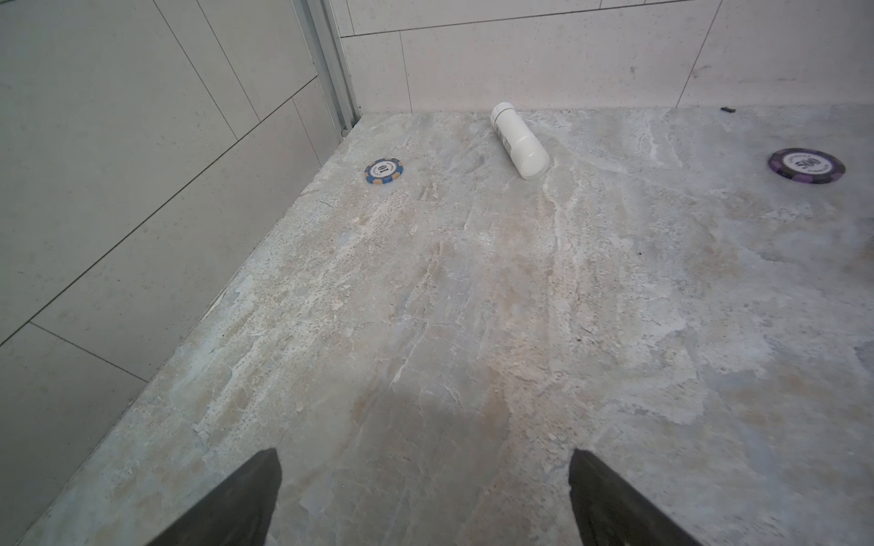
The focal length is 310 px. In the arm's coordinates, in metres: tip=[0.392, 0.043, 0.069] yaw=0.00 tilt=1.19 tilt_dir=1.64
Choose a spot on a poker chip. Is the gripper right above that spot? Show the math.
Poker chip: at (383, 171)
Going straight down, the gripper lands at: (441, 498)
Offset right in the image ≈ -0.051 m
Offset up in the image ≈ 0.279 m
Image right, in the arm's axes = (cos(yaw), sin(yaw)) = (cos(0.00), sin(0.00)) = (1.000, 0.000)
Image up, in the arm's axes = (-sin(yaw), cos(yaw)) = (0.000, 1.000)
Move = offset right × image right + offset up × image up = -0.051 × (1.000, 0.000) + 0.279 × (0.000, 1.000) = (-0.051, 0.279) m
New position = tip + move = (0.392, 0.043) + (-0.051, 0.279) = (0.341, 0.322) m
Length of the move = √((-0.051)² + 0.279²) = 0.284 m
Lined up (within 0.02 m)? 0.284 ≥ 0.02, so no
